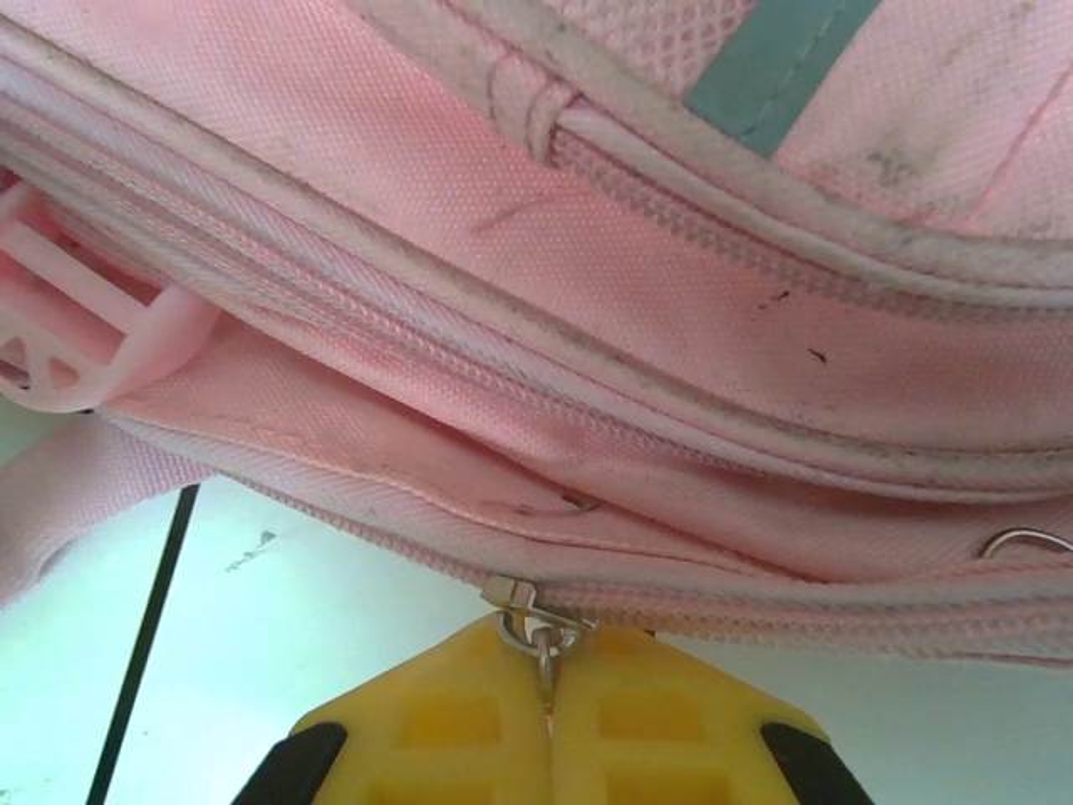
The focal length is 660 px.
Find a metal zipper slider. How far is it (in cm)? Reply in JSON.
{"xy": [557, 633], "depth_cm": 8.3}
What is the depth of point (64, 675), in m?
0.13
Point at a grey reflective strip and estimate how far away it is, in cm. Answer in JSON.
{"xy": [773, 66], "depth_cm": 5.9}
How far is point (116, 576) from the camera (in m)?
0.14
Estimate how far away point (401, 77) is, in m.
0.07
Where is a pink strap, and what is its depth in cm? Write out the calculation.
Pixel: (91, 470)
Edges: (44, 440), (97, 524)
Size in pixels = sqrt((97 - 44)**2 + (524 - 440)**2) = 99 px
True size ~ 1.9 cm
Distance from the camera = focal length * true size / size in pixels = 660 * 1.9 / 99 = 12.7 cm
